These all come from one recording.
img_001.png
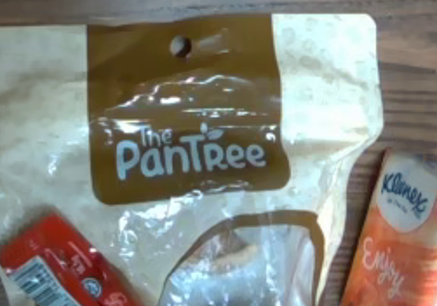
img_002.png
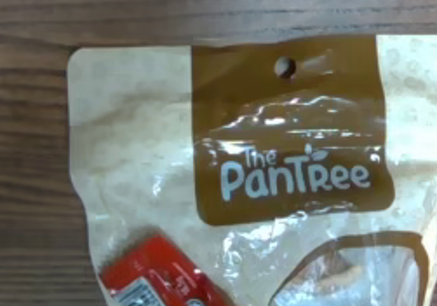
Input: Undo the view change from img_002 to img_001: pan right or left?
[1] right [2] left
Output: [2] left
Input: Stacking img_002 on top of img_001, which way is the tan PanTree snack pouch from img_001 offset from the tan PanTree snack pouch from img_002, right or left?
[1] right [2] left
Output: [2] left
